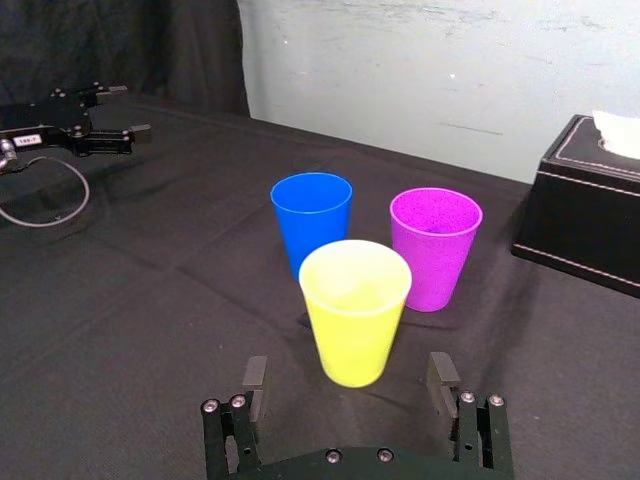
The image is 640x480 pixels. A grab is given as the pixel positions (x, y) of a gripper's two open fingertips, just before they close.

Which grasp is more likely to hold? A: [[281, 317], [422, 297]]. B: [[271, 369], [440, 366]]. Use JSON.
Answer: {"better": "A", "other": "slips"}

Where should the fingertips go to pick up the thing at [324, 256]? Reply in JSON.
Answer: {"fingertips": [[285, 307], [424, 311]]}

